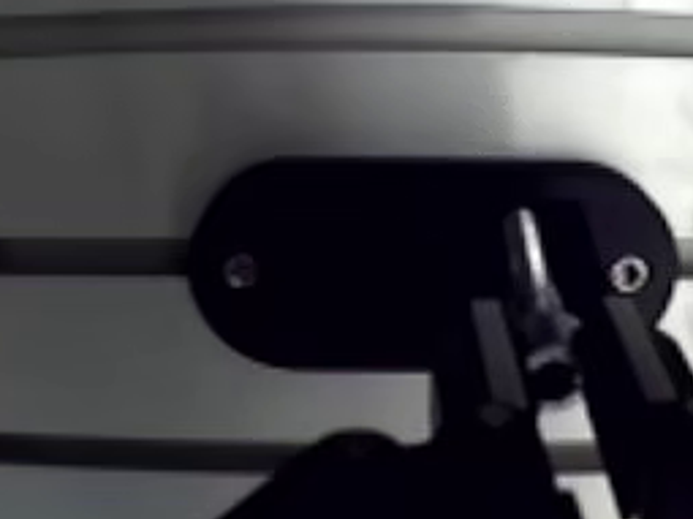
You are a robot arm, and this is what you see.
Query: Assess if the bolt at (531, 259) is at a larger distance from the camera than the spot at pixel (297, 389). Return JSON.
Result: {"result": false}
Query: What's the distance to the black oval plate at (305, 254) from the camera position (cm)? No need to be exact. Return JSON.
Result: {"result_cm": 21}
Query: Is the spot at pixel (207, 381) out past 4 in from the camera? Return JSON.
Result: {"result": true}
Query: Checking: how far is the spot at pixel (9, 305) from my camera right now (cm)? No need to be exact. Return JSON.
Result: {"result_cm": 23}
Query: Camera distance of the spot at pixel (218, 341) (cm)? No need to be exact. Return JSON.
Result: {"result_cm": 23}
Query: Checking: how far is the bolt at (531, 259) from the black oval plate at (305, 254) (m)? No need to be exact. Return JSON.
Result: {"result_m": 0.05}
